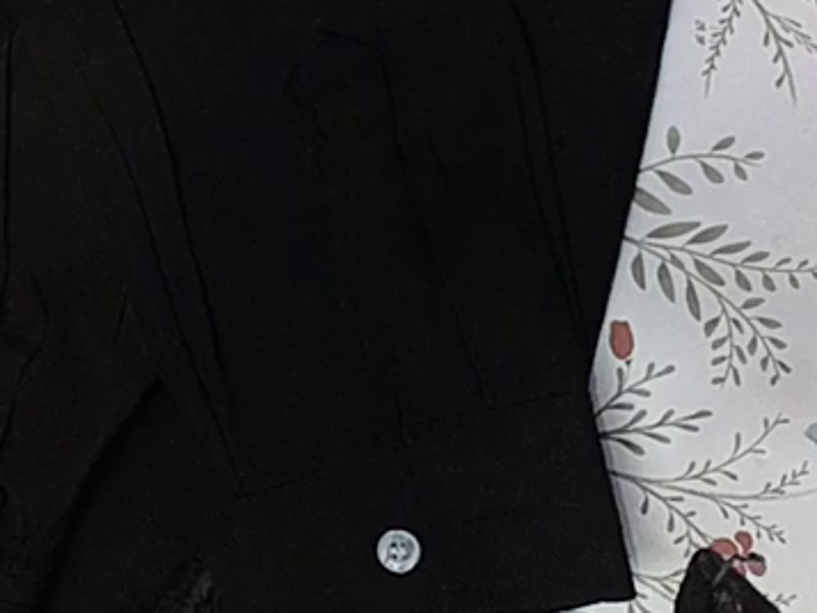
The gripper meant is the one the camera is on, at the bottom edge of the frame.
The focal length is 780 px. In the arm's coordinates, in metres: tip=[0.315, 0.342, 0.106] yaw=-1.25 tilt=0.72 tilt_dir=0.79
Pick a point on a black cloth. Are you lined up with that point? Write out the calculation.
Black cloth: pixel (303, 126)
Spot straight below the gripper: (584, 480)
Error right in the image ≈ -0.075 m
Error up in the image ≈ 0.094 m
Image right, in the arm's axes = (cos(yaw), sin(yaw)) = (cos(-1.25), sin(-1.25)) = (0.315, -0.949)
Image up, in the arm's axes = (-sin(yaw), cos(yaw)) = (0.949, 0.315)
Move = error right × image right + error up × image up = -0.075 × (0.315, -0.949) + 0.094 × (0.949, 0.315) = (0.066, 0.101) m
New position = tip + move = (0.315, 0.342) + (0.066, 0.101) = (0.381, 0.443) m
Distance to move = √(0.066² + 0.101²) = 0.121 m
Lined up (within 0.02 m)? 0.121 ≥ 0.02, so no
